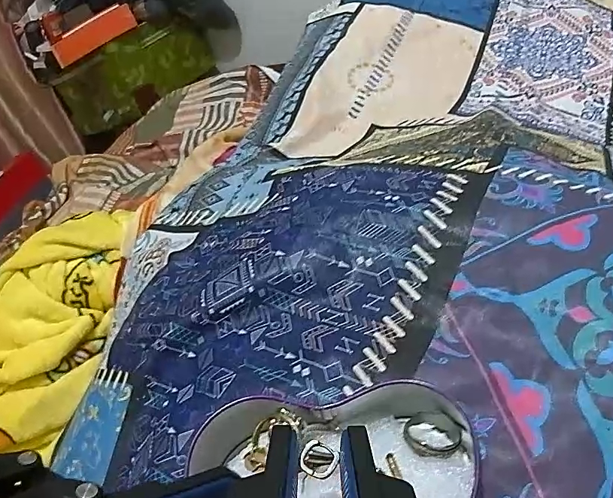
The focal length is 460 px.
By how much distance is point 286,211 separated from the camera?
281 millimetres

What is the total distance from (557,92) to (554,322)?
15.03 inches

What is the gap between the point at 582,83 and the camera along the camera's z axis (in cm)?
44.2

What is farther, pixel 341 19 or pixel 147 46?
pixel 147 46

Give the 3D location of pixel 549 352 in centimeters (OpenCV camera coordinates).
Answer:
(10.2, 4.0, 17.3)

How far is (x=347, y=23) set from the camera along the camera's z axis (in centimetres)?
56.6

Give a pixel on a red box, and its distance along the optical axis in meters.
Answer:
(6,197), 1.016 meters

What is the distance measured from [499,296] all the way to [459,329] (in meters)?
0.024

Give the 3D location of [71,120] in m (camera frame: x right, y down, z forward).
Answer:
(-0.923, -0.543, 1.640)

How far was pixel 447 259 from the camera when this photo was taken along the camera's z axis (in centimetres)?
21.8

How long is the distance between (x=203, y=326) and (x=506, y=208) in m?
0.169

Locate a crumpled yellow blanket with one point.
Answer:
[47,297]

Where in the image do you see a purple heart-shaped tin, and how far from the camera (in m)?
[205, 438], 0.156 m

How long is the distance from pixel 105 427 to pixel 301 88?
0.418 meters

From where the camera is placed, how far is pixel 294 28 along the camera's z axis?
152.0 cm

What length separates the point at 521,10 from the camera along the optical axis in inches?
21.31

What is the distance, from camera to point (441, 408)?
0.482ft

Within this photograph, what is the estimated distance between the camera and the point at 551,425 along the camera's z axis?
0.155 m

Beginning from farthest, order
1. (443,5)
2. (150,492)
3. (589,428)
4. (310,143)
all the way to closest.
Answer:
1. (443,5)
2. (310,143)
3. (589,428)
4. (150,492)

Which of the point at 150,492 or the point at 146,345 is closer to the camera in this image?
the point at 150,492
